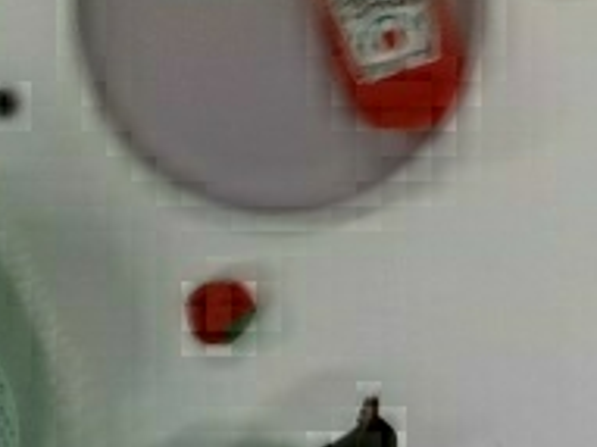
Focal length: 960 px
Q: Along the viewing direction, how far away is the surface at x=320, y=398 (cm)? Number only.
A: 58.9
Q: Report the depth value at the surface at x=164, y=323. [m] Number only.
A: 0.597
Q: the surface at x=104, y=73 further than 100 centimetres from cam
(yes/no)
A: no
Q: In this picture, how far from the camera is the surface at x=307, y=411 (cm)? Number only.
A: 58.9
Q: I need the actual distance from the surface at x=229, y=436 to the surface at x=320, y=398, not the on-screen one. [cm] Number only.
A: 5.9
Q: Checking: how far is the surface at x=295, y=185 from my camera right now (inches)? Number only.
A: 23.2
